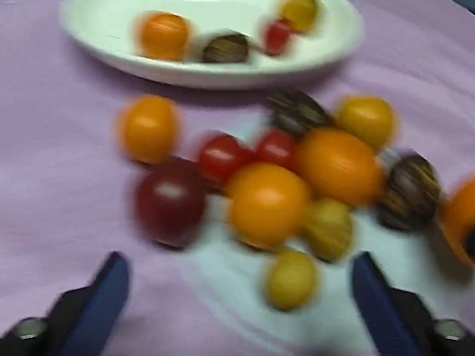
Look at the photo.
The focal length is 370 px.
> Is the tangerine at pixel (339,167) narrower than 1 in or not? True or false?
False.
> camera frame: the location of the red cherry tomato at pixel (276,145) relative to the tangerine at pixel (339,167), as left/right, up/down, forward/back distances? Roughly is fine.
1 in left, 0 in up, 1 in forward.
